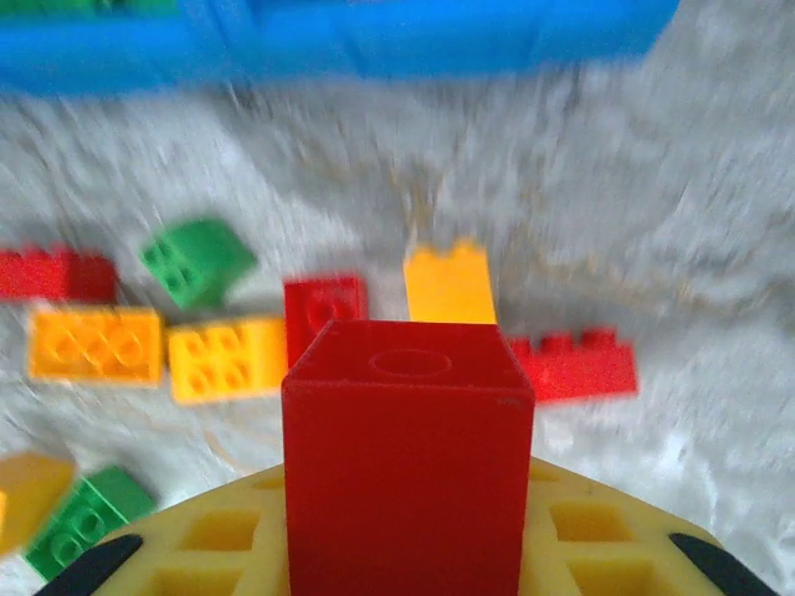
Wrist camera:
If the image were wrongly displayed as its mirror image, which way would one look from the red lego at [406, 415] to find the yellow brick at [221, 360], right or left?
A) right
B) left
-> A
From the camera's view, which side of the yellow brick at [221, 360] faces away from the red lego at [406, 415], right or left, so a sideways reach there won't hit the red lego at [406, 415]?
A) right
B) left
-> B
